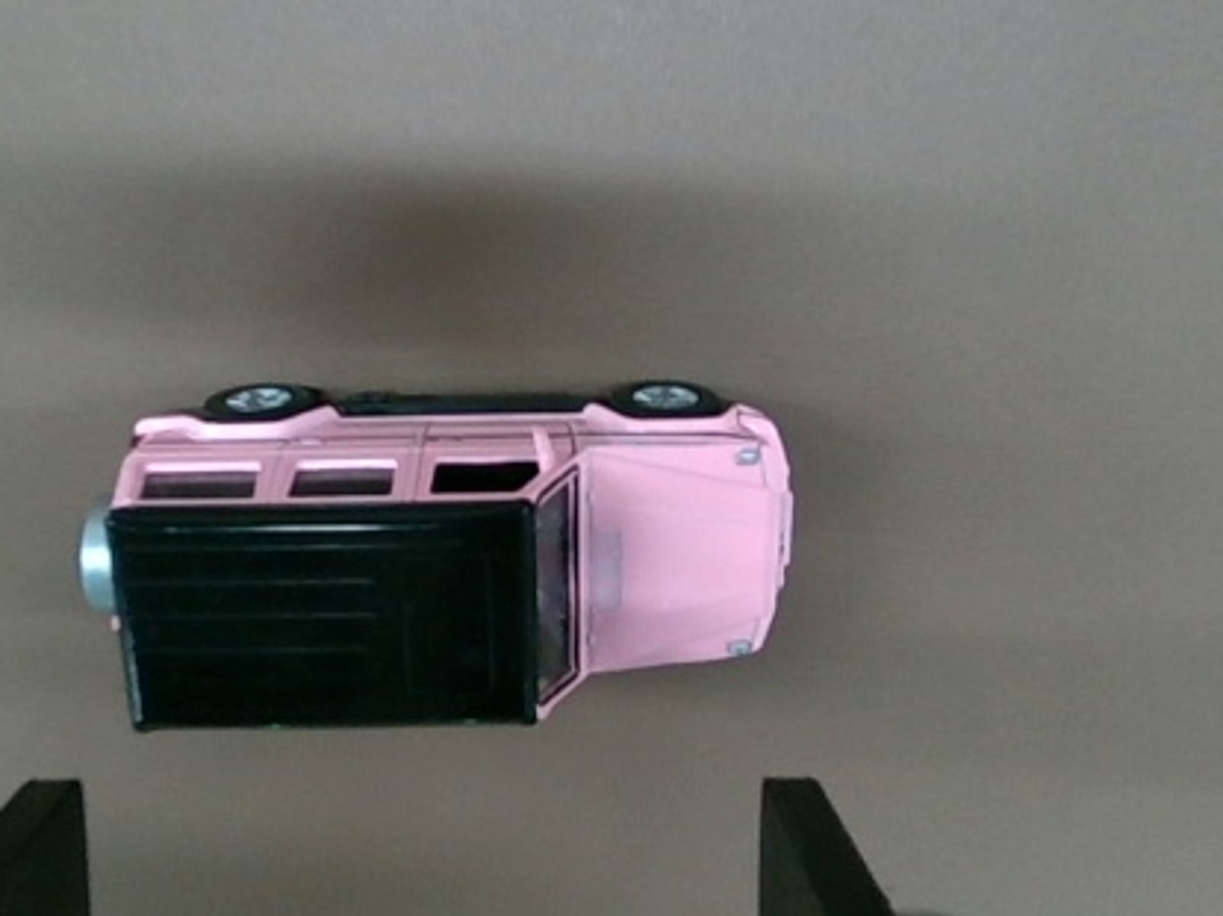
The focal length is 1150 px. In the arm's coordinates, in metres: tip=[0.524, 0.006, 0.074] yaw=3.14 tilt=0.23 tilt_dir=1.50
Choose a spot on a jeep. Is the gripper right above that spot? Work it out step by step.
Jeep: pixel (667, 546)
Going straight down, the gripper lands at: (440, 663)
Gap right in the picture ~ 0.042 m
Gap up in the picture ~ 0.012 m
Picture right, in the arm's axes = (cos(yaw), sin(yaw)) = (cos(3.14), sin(3.14)) = (-1.000, 0.002)
Picture up, in the arm's axes = (-sin(yaw), cos(yaw)) = (-0.002, -1.000)
Move = gap right * picture right + gap up * picture up = 0.042 * (-1.000, 0.002) + 0.012 * (-0.002, -1.000) = (-0.042, -0.012) m
New position = tip + move = (0.524, 0.006) + (-0.042, -0.012) = (0.482, -0.006) m
Length of the move = sqrt((-0.042)**2 + (-0.012)**2) = 0.044 m
Lined up (within 0.02 m)? 0.044 >= 0.02, so no
